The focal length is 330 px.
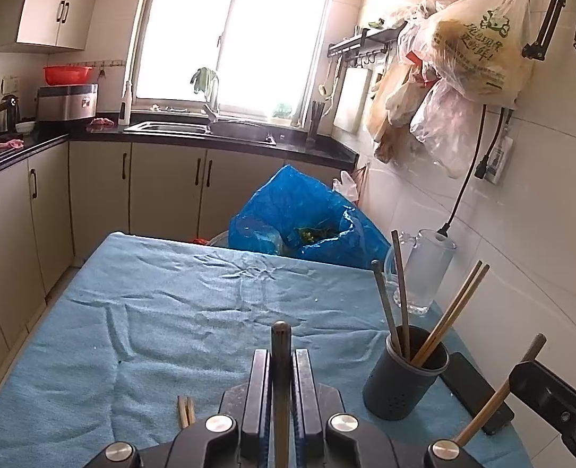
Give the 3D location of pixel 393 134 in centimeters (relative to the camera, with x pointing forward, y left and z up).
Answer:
(107.9, -37.0, 35.9)

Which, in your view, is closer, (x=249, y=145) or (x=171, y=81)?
(x=249, y=145)

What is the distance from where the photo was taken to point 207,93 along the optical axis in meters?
1.675

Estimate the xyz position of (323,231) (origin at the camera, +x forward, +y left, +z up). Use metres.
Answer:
(0.970, -0.106, 0.008)

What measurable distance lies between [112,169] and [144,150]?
19.2 centimetres

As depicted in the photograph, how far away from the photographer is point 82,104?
127.1 cm

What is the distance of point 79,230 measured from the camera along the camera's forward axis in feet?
4.971

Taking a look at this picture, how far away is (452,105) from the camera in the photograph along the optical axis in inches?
28.11

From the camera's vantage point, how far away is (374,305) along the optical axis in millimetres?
589

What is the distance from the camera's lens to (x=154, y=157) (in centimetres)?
142.8

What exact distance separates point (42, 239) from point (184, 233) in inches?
28.65

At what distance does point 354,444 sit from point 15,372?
1.345 feet

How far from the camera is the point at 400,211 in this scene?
1.086 m

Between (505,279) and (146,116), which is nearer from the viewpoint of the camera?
(505,279)

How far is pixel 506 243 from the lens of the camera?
595mm

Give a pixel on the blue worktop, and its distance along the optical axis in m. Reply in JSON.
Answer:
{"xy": [157, 323], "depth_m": 0.419}

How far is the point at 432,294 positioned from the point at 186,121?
1789mm

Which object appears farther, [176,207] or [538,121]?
[176,207]
